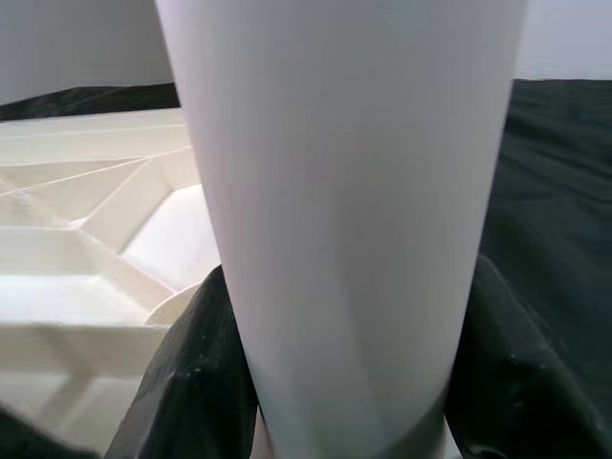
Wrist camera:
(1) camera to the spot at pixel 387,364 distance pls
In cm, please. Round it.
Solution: 5 cm
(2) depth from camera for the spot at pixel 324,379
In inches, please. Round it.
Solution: 2 in
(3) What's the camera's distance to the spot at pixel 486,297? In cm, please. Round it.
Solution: 6 cm
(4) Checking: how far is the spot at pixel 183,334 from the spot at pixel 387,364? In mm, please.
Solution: 32 mm
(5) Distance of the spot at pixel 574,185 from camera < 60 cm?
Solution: Yes
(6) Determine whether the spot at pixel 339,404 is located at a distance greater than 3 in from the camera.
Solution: No
